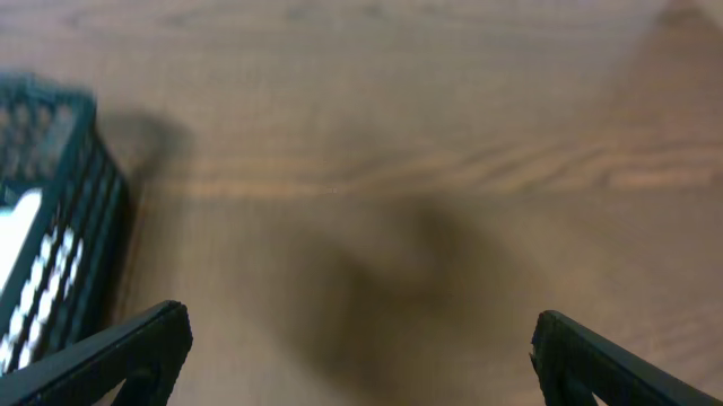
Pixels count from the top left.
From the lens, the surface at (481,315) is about 251 millimetres away.
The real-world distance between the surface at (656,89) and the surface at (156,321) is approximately 510 millimetres.
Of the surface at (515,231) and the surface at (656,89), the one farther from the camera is the surface at (656,89).
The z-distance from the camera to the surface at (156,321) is 85 millimetres.
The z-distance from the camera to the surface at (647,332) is 251 millimetres.
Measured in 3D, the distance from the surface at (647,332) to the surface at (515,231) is 108 millimetres.
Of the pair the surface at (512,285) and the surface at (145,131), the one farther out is the surface at (145,131).
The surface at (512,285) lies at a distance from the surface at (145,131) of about 328 millimetres.
